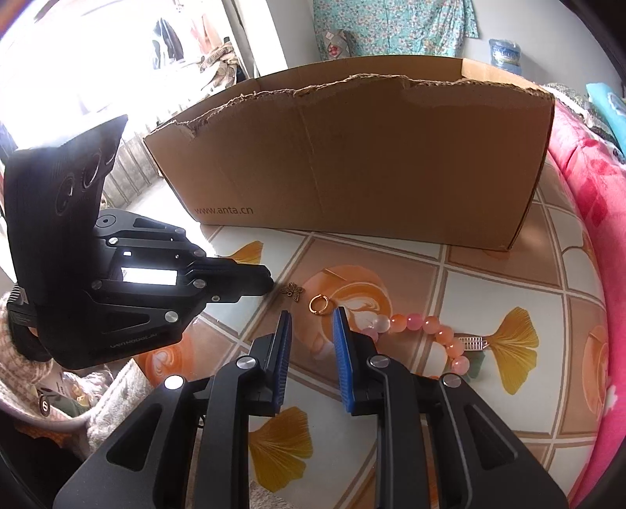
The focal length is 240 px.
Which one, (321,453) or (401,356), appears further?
(401,356)

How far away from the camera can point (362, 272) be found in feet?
0.505

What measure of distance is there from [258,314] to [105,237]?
0.115 meters

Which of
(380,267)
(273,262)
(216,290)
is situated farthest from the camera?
(273,262)

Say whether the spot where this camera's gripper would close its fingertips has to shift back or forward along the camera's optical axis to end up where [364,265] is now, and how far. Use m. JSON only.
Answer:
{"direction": "forward", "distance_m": 0.028}

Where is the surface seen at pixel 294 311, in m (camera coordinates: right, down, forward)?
(-0.010, 0.033, 0.149)

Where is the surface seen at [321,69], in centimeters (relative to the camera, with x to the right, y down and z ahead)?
(1.5, -25.7, 25.1)

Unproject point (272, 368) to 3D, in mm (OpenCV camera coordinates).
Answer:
(-13, 38, 77)

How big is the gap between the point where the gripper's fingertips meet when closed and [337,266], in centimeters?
4.9

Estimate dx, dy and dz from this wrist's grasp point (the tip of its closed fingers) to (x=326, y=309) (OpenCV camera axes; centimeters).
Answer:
(0.9, -0.6, 1.4)

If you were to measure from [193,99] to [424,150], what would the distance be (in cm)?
226.5

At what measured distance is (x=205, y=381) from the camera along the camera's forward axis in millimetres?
70

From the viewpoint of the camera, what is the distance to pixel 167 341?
97 mm

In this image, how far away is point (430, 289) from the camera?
0.133 metres

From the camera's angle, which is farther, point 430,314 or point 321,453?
point 430,314

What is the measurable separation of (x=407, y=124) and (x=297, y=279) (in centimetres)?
11.7

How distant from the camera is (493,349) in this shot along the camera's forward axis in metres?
0.097

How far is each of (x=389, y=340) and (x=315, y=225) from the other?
0.100 meters

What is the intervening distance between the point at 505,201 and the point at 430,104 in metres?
0.072

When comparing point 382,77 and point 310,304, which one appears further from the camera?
point 310,304

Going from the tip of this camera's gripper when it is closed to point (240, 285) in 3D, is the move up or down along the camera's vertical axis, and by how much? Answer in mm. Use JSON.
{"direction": "up", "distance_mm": 20}

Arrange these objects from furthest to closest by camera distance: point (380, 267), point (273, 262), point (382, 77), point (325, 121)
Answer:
1. point (273, 262)
2. point (380, 267)
3. point (325, 121)
4. point (382, 77)

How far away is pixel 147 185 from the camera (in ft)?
6.581

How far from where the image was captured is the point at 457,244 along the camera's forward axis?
5.66 inches

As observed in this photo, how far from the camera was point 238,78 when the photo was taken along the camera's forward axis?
154.9 centimetres

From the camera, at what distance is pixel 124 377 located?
0.141 metres

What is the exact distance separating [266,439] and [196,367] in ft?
0.222
